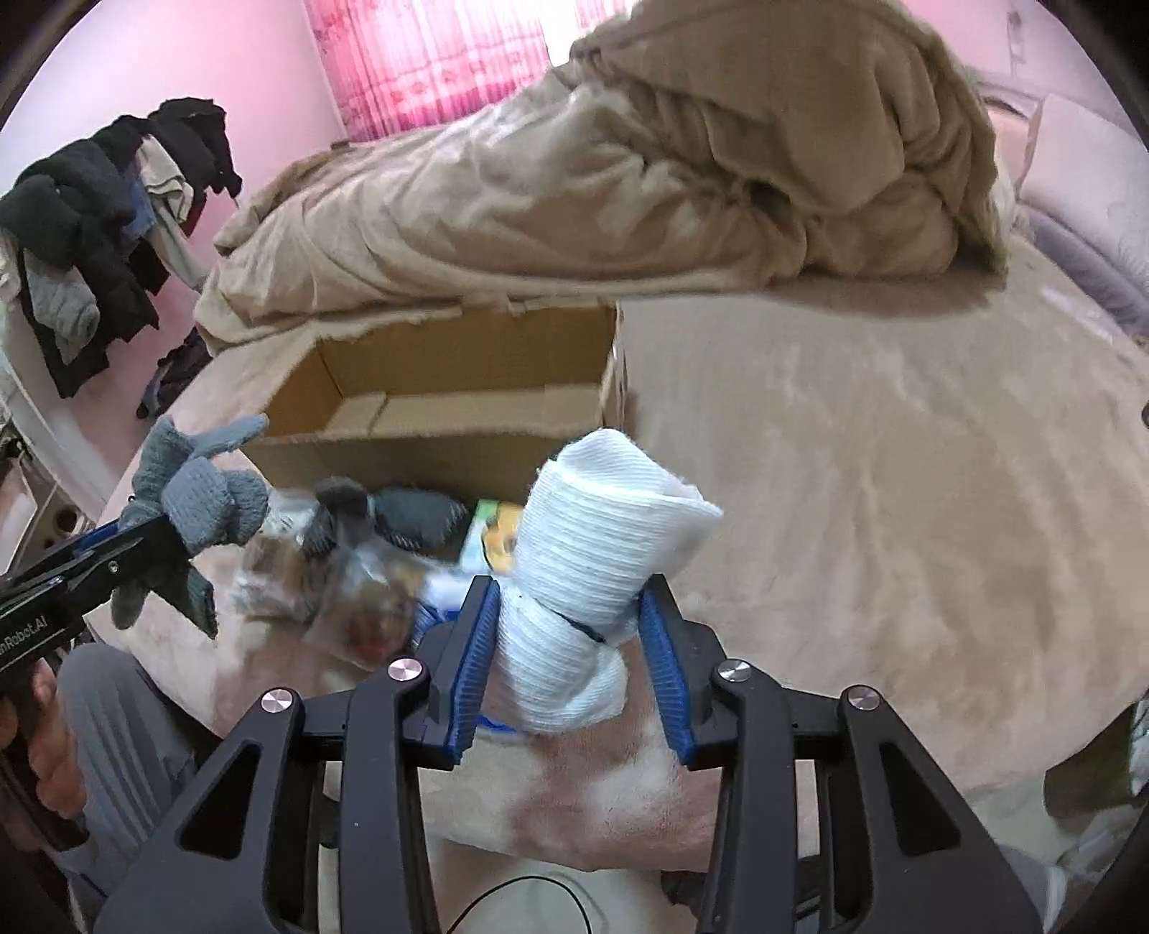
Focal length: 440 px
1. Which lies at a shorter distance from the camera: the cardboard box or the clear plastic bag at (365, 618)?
The clear plastic bag is in front.
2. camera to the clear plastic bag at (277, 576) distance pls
Close to 22.4 cm.
